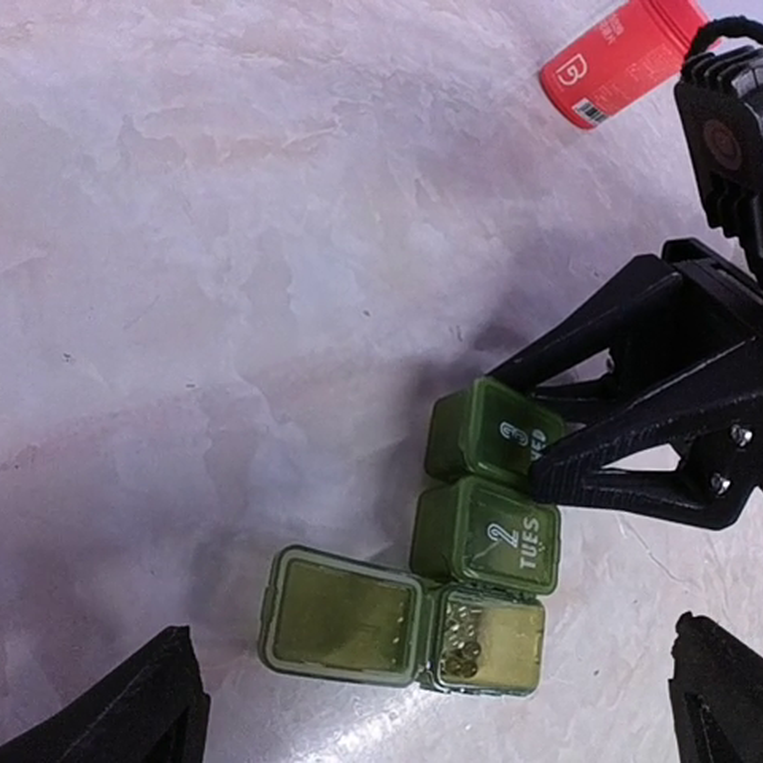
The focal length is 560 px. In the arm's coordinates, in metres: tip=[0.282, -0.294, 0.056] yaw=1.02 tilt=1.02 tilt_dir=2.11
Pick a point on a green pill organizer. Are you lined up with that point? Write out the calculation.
Green pill organizer: pixel (340, 619)
Where the gripper would land if lowered straight down: (352, 650)
Offset right in the image ≈ -0.003 m
Offset up in the image ≈ 0.007 m
Image right, in the arm's axes = (cos(yaw), sin(yaw)) = (cos(1.02), sin(1.02)) = (0.523, 0.852)
Image up, in the arm's axes = (-sin(yaw), cos(yaw)) = (-0.852, 0.523)
Move = offset right × image right + offset up × image up = -0.003 × (0.523, 0.852) + 0.007 × (-0.852, 0.523) = (-0.008, 0.001) m
Target = tip + move = (0.282, -0.294) + (-0.008, 0.001) = (0.274, -0.293) m
Distance to move = √((-0.008)² + 0.001²) = 0.008 m
Lined up (within 0.02 m)? 0.008 < 0.02, so yes
